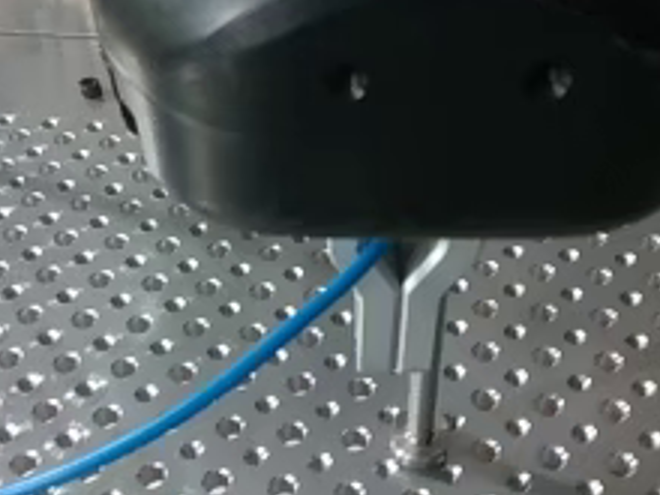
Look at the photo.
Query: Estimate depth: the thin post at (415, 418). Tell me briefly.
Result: The camera is 26.4 centimetres from the thin post at (415, 418).
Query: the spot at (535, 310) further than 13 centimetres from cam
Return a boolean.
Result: true
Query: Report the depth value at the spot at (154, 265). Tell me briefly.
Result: I'd say 33.9 centimetres.
